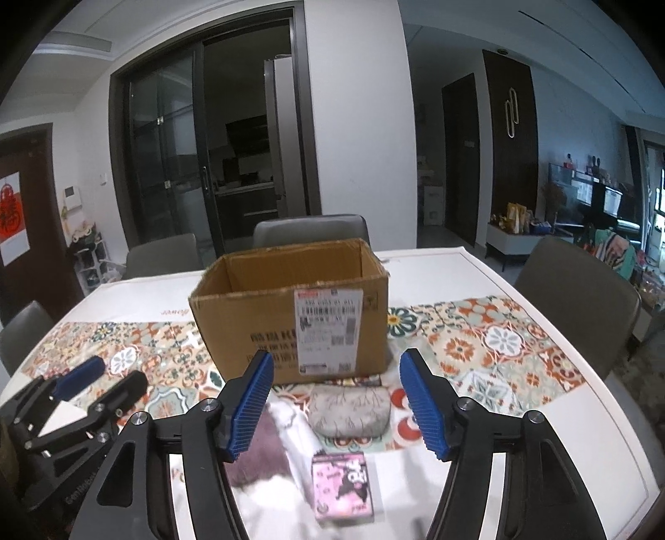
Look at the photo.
**I want to know how far the white cloth at 291,428 is from the small pink packet at 343,490. Answer in centimeters. Tell me briefly.**
Estimated: 10.6 cm.

**Work out whether the grey patterned pouch at 349,411 or the small pink packet at 343,490 is the more distant one. Answer in a sentence.**
The grey patterned pouch sits farther back.

**Could you check which is nearer to the camera, the white cloth at 291,428 or the spot at pixel 407,133? Tell me briefly.**
The white cloth at 291,428, it seems.

**the depth at the spot at pixel 497,224 (centimeters)? Answer in a sentence.**
The depth is 210.0 cm.

